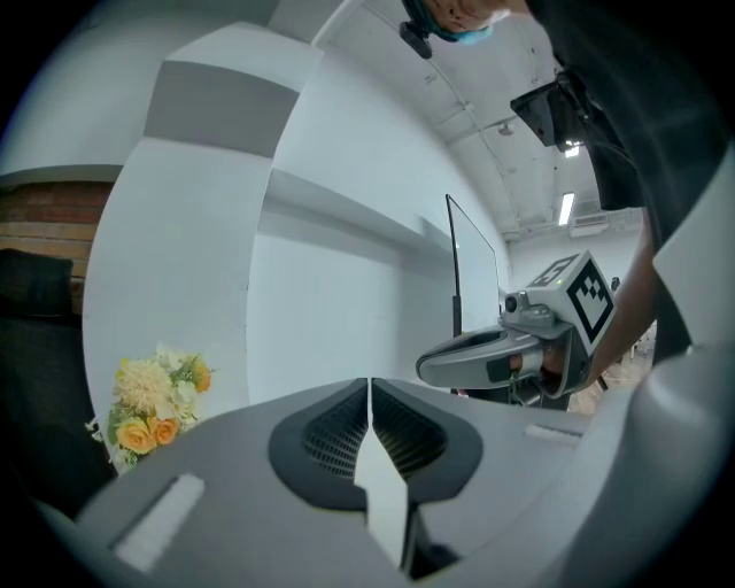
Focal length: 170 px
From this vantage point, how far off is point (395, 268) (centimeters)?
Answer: 93.0 centimeters
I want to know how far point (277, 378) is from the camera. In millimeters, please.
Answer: 509 millimeters
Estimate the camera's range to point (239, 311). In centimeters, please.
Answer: 32.1 centimeters
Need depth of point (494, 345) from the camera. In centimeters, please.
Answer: 12.3 centimeters
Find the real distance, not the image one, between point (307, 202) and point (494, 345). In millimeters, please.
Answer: 684 millimeters
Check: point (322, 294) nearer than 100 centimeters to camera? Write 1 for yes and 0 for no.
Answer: 1
